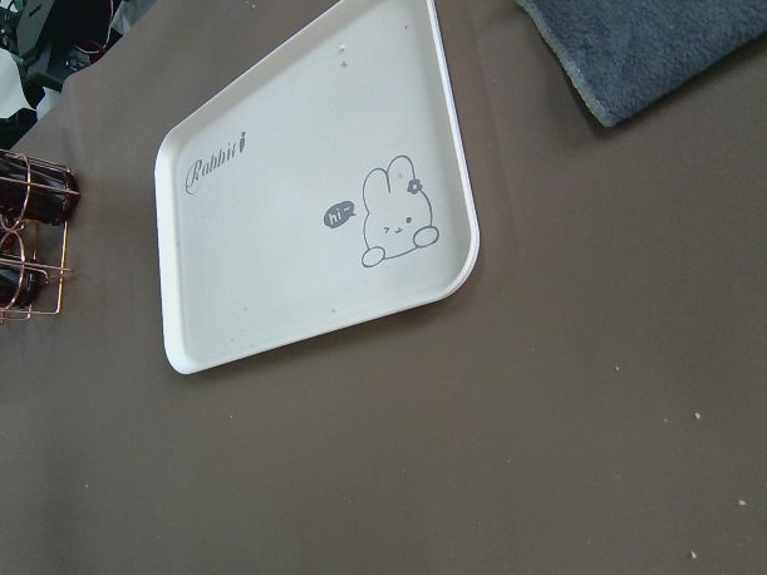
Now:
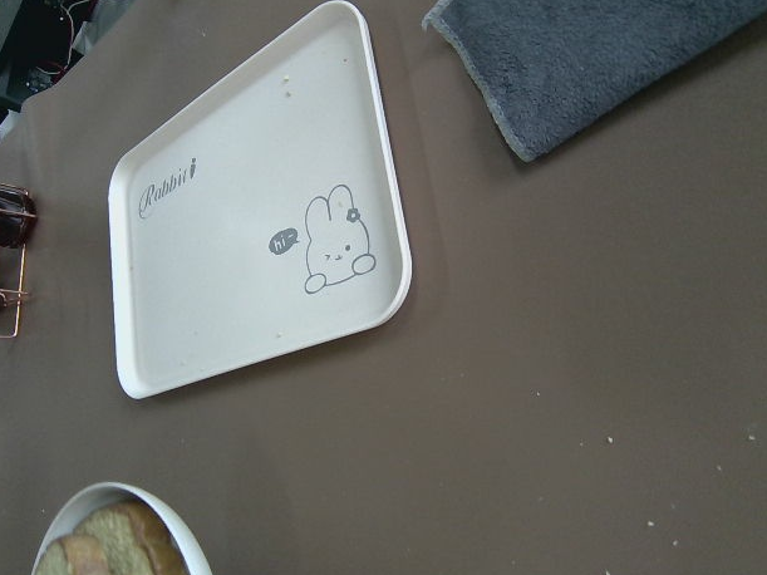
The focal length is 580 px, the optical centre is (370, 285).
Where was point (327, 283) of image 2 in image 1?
[386, 256]
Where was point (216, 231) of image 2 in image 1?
[267, 205]
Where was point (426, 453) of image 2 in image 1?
[493, 429]
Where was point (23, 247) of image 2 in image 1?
[64, 225]
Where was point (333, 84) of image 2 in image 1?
[393, 53]
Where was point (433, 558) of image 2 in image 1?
[500, 535]
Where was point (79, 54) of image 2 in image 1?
[118, 34]
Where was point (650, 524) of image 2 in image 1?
[743, 502]
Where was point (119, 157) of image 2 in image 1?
[165, 133]
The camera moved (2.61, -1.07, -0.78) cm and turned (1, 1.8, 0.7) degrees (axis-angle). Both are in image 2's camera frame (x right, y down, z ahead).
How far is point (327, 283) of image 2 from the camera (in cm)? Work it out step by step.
In image 1: (386, 256)
Lens distortion: small
Corrected for the turn = (386, 256) rotated by (-1, -1.8, -0.7) degrees = (367, 266)
Parallax in x = 367 - 327 = 40 px
Pixels from centre = 367 - 370 = -3 px
Depth = (focal length × move right - pixels from centre × move ahead) / parallax = (580 × 2.61 - (-3) × (-0.78)) / 40 = (1513.8 - 2.34) / 40 = 1511.46 / 40 = 37.8 cm
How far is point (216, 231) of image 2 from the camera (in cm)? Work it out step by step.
In image 1: (267, 205)
Lens distortion: small
Corrected for the turn = (267, 205) rotated by (-1, -1.8, -0.7) degrees = (247, 216)
Parallax in x = 247 - 216 = 31 px
Pixels from centre = 247 - 370 = -123 px
Depth = (focal length × move right - pixels from centre × move ahead) / parallax = (580 × 2.61 - (-123) × (-0.78)) / 31 = (1513.8 - 95.94) / 31 = 1417.86 / 31 = 45.7 cm
